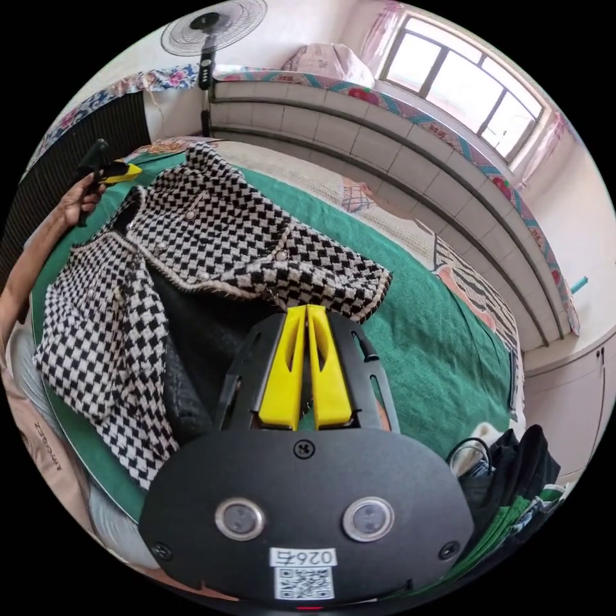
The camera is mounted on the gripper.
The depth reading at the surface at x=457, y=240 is 0.85 m.
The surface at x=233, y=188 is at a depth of 0.26 m.
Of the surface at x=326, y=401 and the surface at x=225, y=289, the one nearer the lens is the surface at x=326, y=401.
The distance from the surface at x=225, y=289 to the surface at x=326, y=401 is 0.18 m.
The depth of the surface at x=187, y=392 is 0.15 m.
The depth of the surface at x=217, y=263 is 0.23 m.
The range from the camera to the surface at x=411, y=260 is 0.32 m.
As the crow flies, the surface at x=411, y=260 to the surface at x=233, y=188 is 0.37 m.
